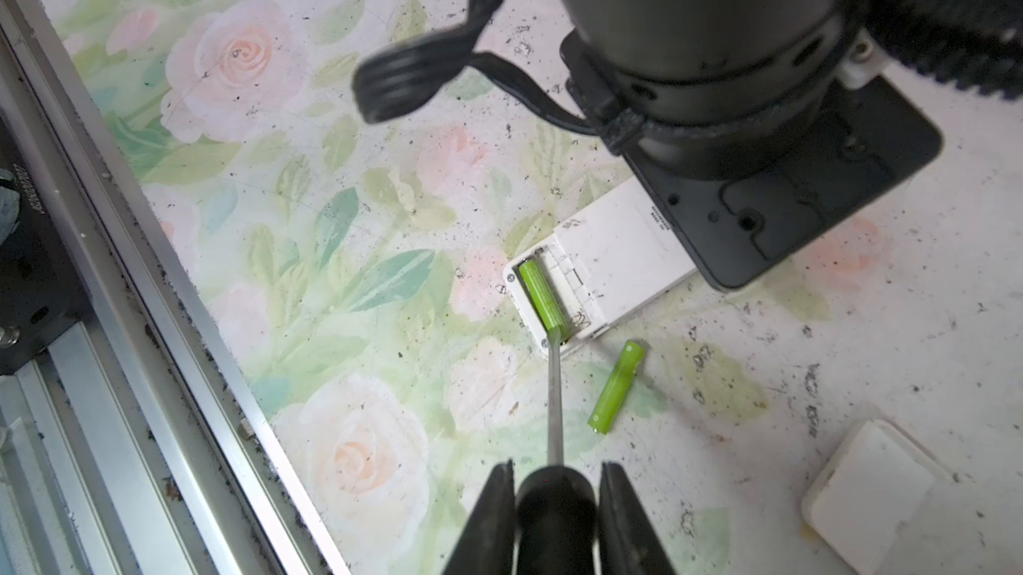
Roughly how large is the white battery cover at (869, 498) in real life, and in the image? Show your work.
Actual size ≈ 5.7 cm
Edges: (834, 550), (912, 438)
Size in the image = √((912 − 834)² + (550 − 438)²) = 136 px
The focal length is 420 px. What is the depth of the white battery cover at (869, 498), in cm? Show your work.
Distance = focal length × actual size / size in the image = 420 × 5.7 / 136 = 17.6 cm
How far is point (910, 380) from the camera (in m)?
0.199
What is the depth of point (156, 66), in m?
0.298
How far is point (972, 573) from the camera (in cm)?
17.6
